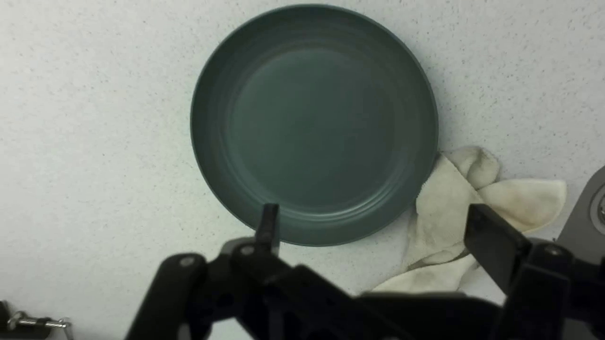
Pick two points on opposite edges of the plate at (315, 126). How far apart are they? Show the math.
True span ≈ 25.3 cm
Edges: (191, 125), (437, 125)
Span in pixels = 437 - 191 = 246 px
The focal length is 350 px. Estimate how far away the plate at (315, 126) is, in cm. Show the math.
Distance = focal length · true span / span in pixels = 350 · 25.3 / 246 = 36.0 cm
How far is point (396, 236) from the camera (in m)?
0.418
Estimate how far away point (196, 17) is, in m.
0.357
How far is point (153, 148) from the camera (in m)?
0.418
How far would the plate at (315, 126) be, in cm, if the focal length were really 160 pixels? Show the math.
Distance = focal length · true span / span in pixels = 160 · 25.3 / 246 = 16.5 cm
